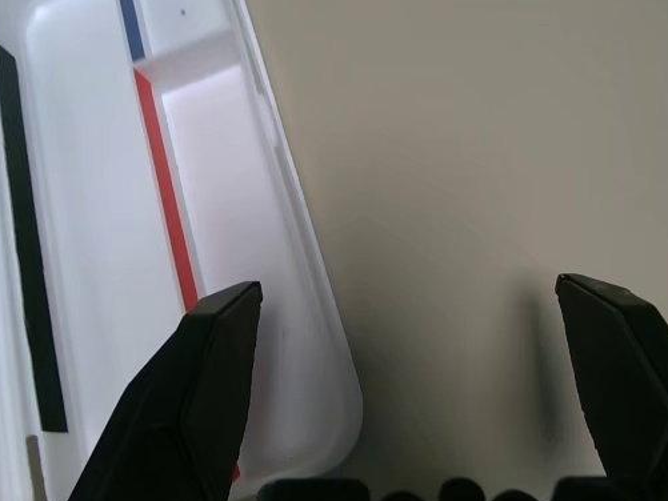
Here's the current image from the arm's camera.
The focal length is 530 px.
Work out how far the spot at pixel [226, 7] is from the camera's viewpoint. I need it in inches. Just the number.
7.2
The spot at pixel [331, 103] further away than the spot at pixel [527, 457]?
yep
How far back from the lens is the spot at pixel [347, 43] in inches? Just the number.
6.6
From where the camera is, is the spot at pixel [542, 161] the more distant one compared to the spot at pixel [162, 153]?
nope
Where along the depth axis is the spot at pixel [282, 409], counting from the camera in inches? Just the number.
5.6
